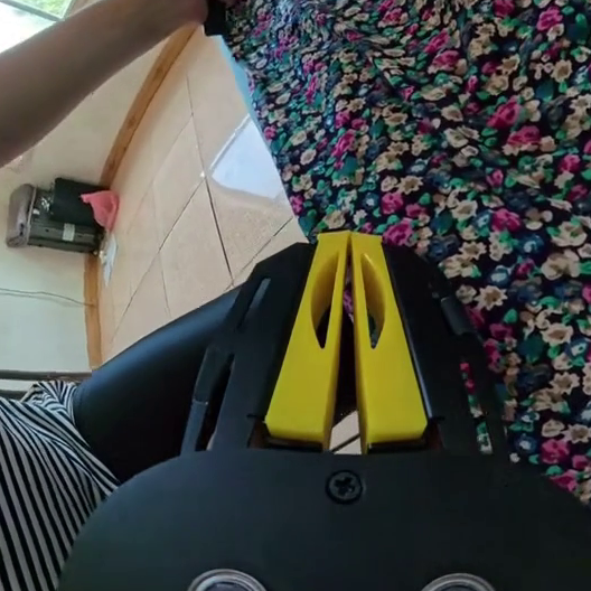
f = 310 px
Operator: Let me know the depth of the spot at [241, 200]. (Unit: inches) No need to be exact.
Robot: The spot at [241, 200] sits about 50 in away.
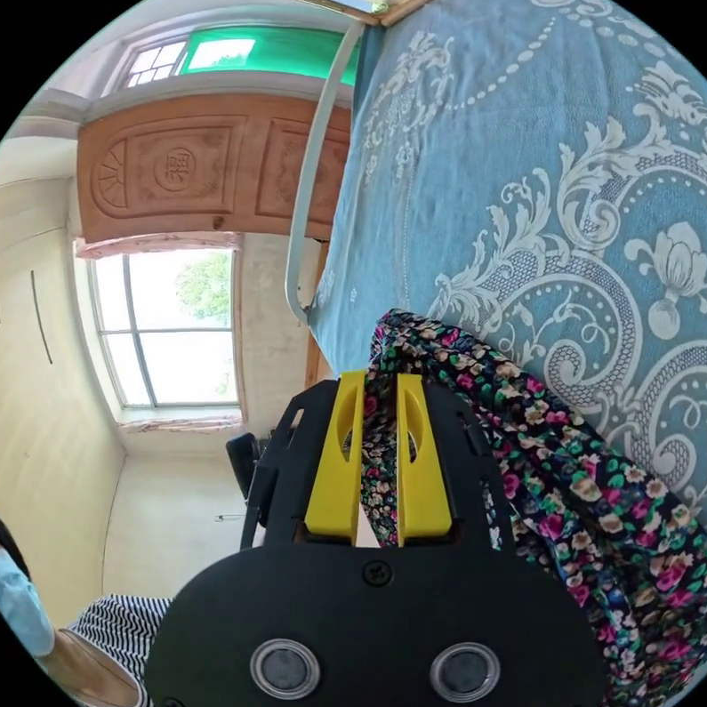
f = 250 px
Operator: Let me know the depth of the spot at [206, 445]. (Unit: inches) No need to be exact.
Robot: The spot at [206, 445] sits about 128 in away.
